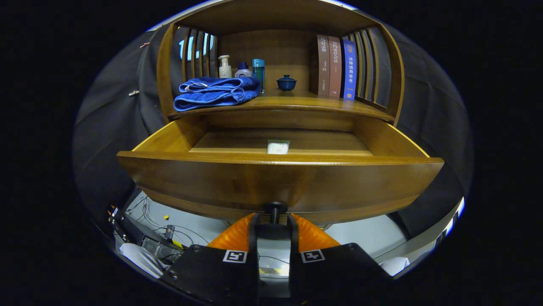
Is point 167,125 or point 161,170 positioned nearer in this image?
point 161,170

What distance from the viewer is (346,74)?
30.5cm

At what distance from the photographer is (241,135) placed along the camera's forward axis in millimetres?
380

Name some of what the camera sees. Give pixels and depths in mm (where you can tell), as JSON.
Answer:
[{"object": "small blue lidded cup", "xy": [286, 83], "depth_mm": 393}, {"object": "desk", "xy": [297, 103], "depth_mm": 252}, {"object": "drawer", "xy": [280, 178]}, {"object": "folded blue towel", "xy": [216, 93], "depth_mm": 232}, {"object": "small pale box", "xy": [278, 147], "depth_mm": 293}]

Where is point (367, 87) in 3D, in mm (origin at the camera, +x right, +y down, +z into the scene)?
(284, -251, 298)

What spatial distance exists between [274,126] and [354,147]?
24.4 cm

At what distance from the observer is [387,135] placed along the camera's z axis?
0.23 meters

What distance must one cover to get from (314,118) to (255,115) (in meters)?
0.18

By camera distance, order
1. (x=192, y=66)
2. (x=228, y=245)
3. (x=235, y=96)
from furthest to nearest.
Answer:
(x=192, y=66), (x=235, y=96), (x=228, y=245)

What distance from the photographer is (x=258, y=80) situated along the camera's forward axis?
1.096 ft

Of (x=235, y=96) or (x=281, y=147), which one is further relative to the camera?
(x=281, y=147)

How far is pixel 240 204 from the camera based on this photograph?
0.15 metres

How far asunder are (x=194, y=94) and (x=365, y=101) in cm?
45.9

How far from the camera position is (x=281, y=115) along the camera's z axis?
39.2 cm

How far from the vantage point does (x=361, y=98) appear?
34.1 cm

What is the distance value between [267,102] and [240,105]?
0.05 meters

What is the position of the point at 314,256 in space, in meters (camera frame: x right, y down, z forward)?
(0.024, 0.066, 0.060)

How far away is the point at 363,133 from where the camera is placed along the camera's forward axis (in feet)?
1.10
